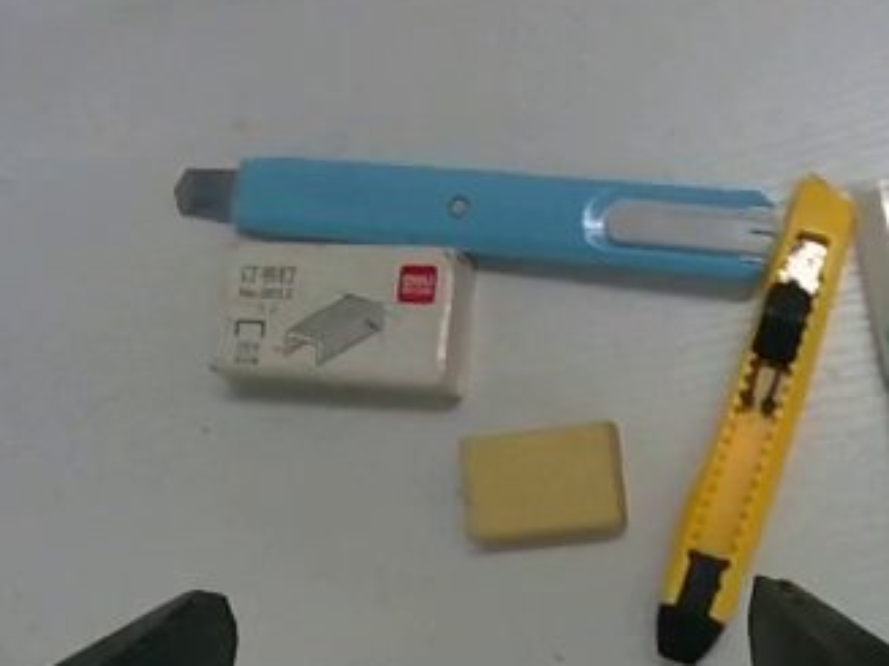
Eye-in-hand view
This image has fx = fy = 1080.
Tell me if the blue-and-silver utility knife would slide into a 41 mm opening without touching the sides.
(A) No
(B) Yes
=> B
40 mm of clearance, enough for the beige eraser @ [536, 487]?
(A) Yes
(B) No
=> A
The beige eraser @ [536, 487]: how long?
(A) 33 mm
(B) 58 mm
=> A
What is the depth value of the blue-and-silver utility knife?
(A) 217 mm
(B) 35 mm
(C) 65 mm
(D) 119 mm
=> A
